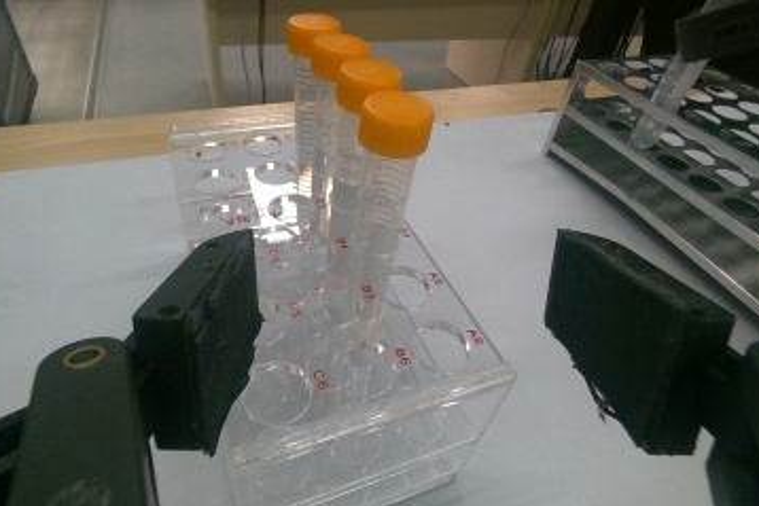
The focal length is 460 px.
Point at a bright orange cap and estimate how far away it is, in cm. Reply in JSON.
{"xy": [367, 77], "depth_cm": 14.1}
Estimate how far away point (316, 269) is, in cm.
15.2
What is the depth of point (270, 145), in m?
0.204
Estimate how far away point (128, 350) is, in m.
0.068
